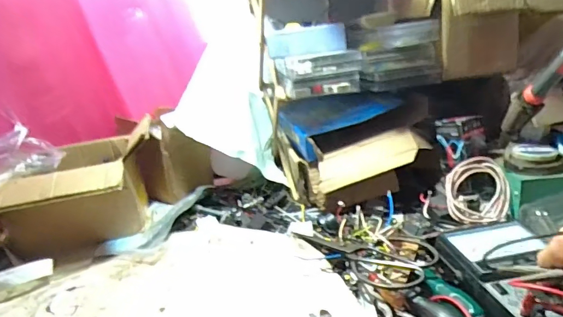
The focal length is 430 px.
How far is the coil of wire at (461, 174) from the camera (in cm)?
63.4
